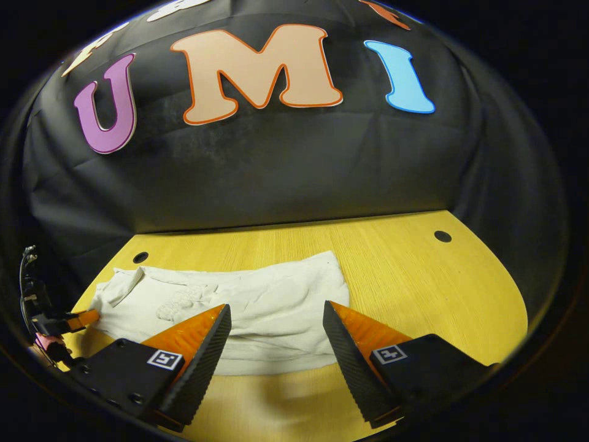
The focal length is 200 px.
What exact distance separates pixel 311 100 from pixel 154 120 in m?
0.361

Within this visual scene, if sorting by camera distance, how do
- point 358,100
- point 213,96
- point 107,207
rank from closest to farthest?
point 213,96 < point 358,100 < point 107,207

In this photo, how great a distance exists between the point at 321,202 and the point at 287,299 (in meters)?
0.298

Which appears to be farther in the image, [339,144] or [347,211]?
[347,211]

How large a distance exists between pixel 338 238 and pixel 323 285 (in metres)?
0.201

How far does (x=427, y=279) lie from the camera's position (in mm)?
320

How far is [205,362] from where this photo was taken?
0.235ft

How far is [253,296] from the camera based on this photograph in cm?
29.0

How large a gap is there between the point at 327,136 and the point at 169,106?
36.8cm

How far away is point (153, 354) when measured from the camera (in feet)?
0.178

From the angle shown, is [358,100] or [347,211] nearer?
[358,100]

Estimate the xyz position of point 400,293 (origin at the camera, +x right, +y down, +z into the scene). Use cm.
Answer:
(20.0, 14.9, 30.4)

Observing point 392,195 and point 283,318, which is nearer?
point 283,318

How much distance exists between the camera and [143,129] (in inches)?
12.36

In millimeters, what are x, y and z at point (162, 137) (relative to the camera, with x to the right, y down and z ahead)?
(-298, -226, 341)

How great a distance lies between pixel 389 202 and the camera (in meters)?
0.506

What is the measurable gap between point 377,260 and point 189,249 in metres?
0.469

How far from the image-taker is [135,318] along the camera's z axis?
24.0cm

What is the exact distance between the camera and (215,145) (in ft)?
1.255

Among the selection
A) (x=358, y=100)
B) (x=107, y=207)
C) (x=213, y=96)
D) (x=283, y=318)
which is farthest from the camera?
(x=107, y=207)

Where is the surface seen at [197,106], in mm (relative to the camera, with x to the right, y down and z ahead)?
(-196, -282, 315)

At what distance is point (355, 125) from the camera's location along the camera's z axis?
15.38 inches

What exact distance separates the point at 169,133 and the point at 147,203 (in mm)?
243
